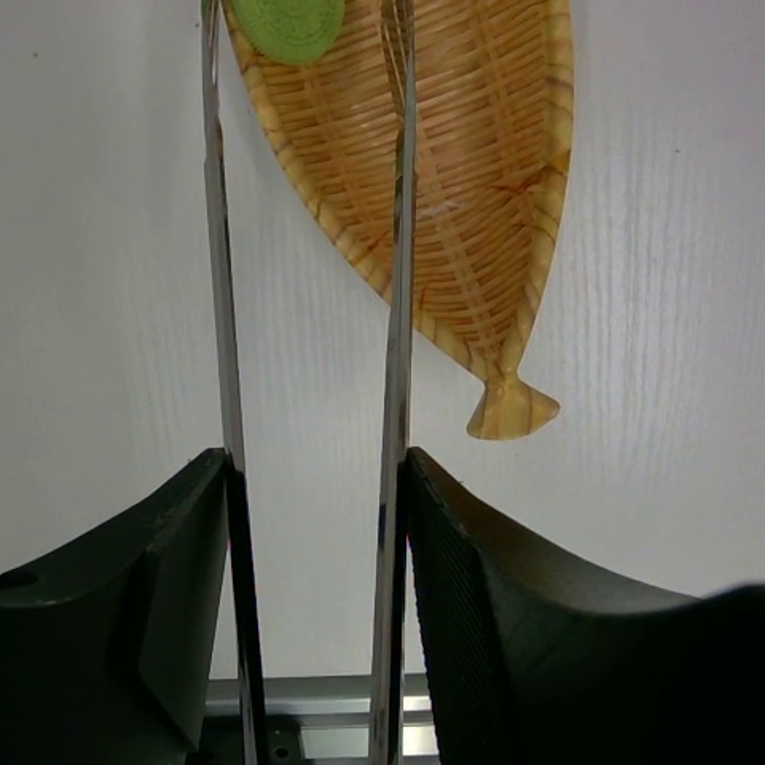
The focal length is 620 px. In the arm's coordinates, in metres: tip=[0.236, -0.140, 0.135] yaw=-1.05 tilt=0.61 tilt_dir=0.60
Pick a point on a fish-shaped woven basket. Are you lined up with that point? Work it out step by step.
Fish-shaped woven basket: at (494, 56)
Where the gripper would land, going straight down: (331, 354)
Gap right in the picture ≈ 0.056 m
Gap up in the picture ≈ 0.111 m
Picture right, in the arm's axes = (cos(yaw), sin(yaw)) = (cos(-1.05), sin(-1.05)) = (0.498, -0.867)
Picture up, in the arm's axes = (-sin(yaw), cos(yaw)) = (0.867, 0.498)
Move = gap right × picture right + gap up × picture up = 0.056 × (0.498, -0.867) + 0.111 × (0.867, 0.498) = (0.124, 0.007) m
Target = tip + move = (0.236, -0.140) + (0.124, 0.007) = (0.360, -0.133) m
Length of the move = √(0.124² + 0.007²) = 0.124 m
Lined up (within 0.02 m)? 0.124 ≥ 0.02, so no
